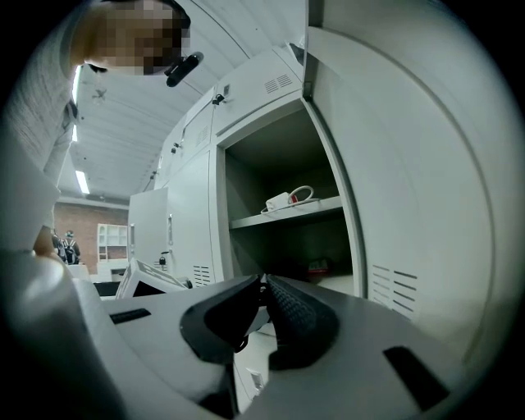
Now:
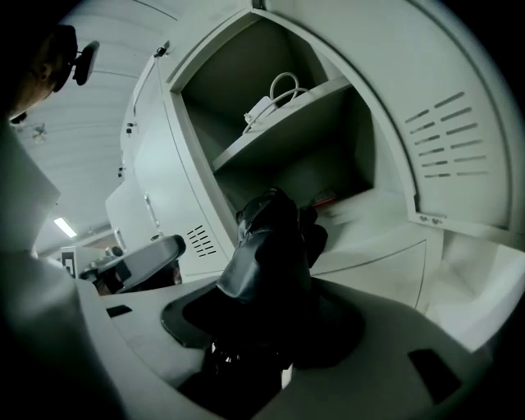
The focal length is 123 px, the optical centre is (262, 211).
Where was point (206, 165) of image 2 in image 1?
[226, 224]
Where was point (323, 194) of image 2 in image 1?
[317, 263]
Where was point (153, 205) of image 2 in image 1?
[173, 227]
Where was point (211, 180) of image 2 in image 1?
[226, 238]
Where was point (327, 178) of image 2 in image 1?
[326, 249]
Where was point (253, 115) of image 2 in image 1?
[272, 202]
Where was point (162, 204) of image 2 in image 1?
[181, 232]
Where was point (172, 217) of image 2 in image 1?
[186, 247]
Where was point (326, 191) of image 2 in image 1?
[321, 260]
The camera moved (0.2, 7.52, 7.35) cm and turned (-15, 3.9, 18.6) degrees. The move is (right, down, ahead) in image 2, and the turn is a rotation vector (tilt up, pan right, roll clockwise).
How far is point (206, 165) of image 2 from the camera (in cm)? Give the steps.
In image 1: (226, 224)
Lens distortion: too large to triangulate
Depth by eye ≈ 20.5 cm
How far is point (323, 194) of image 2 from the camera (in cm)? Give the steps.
In image 1: (317, 263)
Lens distortion: too large to triangulate
Depth by eye ≈ 44.3 cm
